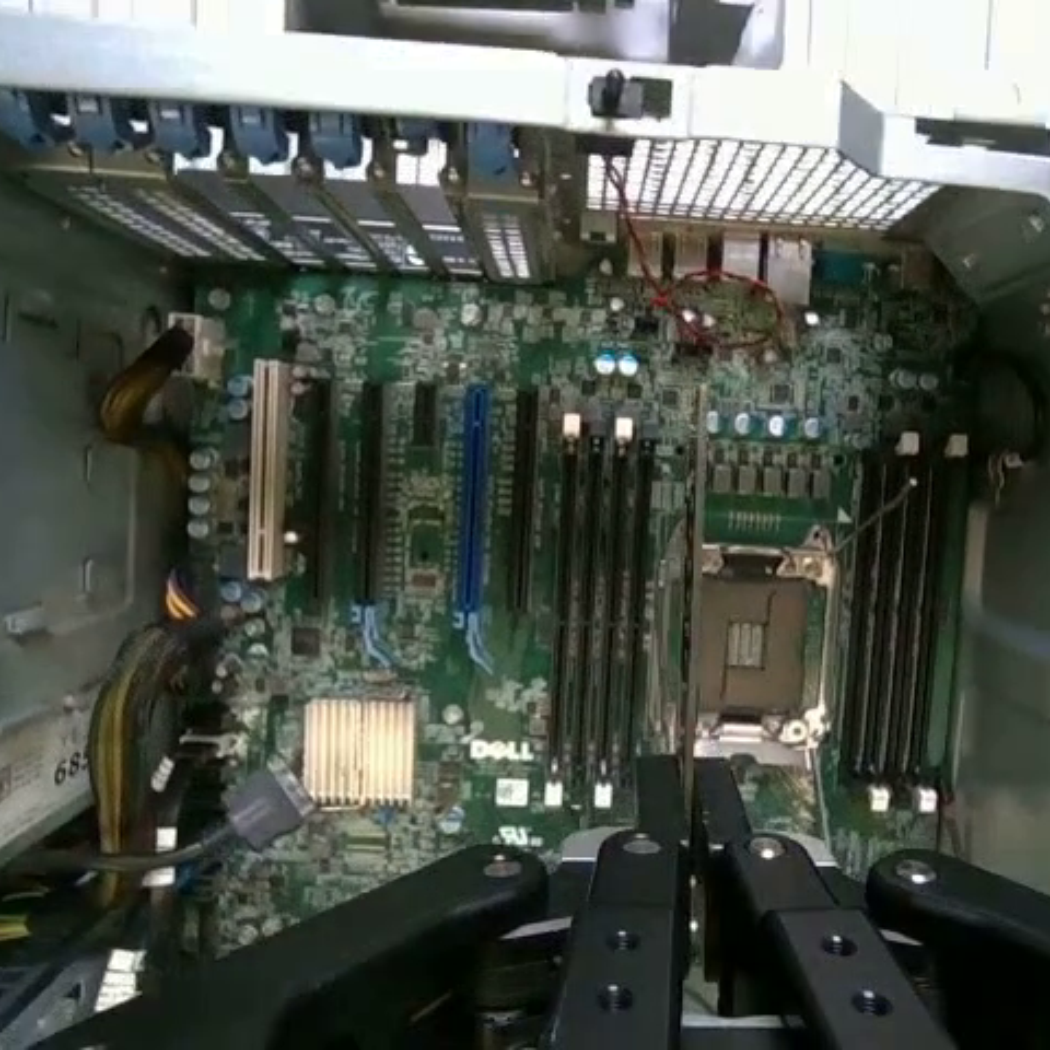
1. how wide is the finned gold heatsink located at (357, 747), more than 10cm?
no
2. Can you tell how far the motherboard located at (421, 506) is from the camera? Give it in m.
roughly 0.354m
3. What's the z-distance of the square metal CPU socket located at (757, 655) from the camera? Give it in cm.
roughly 36.6cm
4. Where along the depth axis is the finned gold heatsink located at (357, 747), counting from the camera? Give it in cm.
roughly 35.8cm
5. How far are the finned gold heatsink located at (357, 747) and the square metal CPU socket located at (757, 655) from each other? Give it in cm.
roughly 17.2cm
